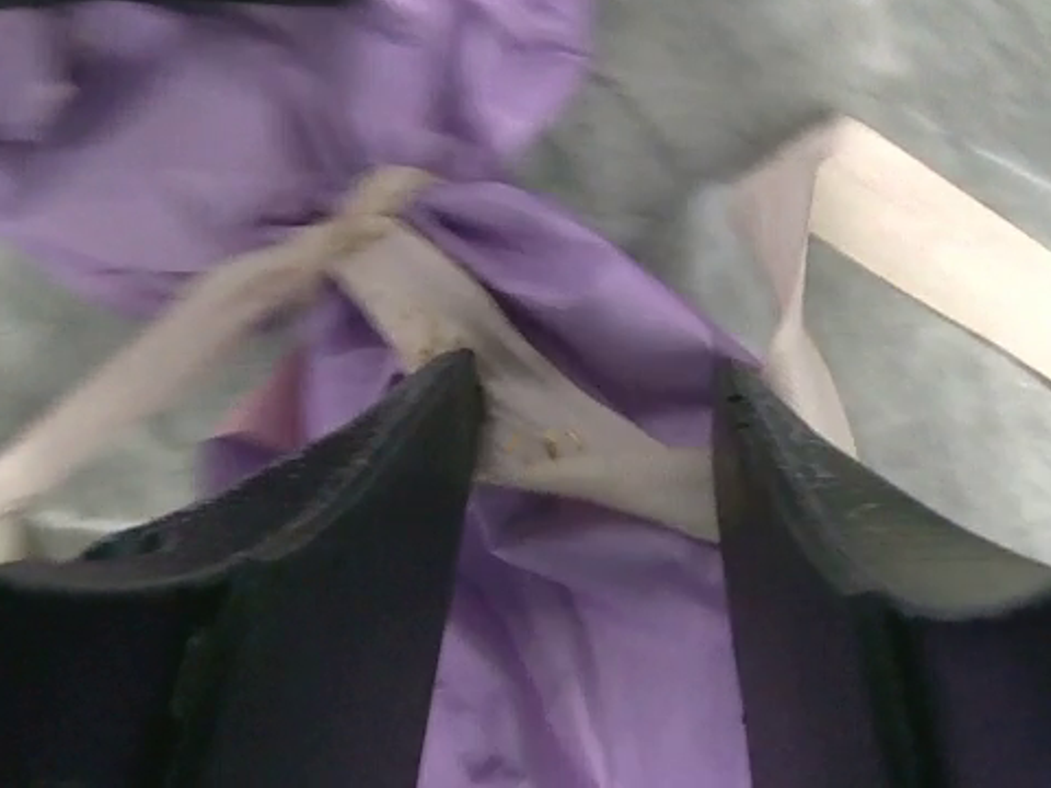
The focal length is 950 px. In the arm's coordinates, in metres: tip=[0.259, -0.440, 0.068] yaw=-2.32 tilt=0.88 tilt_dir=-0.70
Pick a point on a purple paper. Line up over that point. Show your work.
Purple paper: at (134, 132)
Where the gripper would land: (607, 362)
Offset right in the image ≈ -0.080 m
Offset up in the image ≈ 0.040 m
Image right, in the arm's axes = (cos(yaw), sin(yaw)) = (cos(-2.32), sin(-2.32)) = (-0.681, -0.732)
Image up, in the arm's axes = (-sin(yaw), cos(yaw)) = (0.732, -0.681)
Move = offset right × image right + offset up × image up = -0.080 × (-0.681, -0.732) + 0.040 × (0.732, -0.681) = (0.084, 0.031) m
New position = tip + move = (0.259, -0.440) + (0.084, 0.031) = (0.343, -0.409) m
Distance to move = √(0.084² + 0.031²) = 0.090 m
Lined up before the move (within 0.02 m)? 0.090 ≥ 0.02, so no
